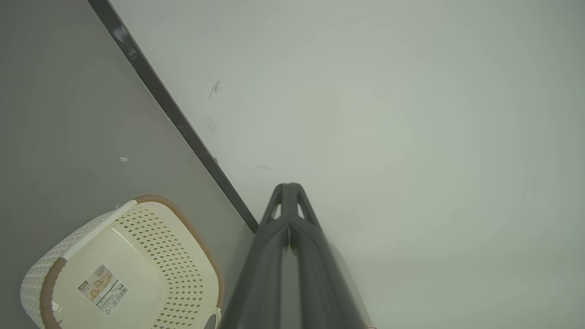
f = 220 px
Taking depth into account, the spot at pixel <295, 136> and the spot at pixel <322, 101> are 13 cm apart.
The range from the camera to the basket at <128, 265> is 43 cm.
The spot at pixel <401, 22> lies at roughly 39 cm from the camera.
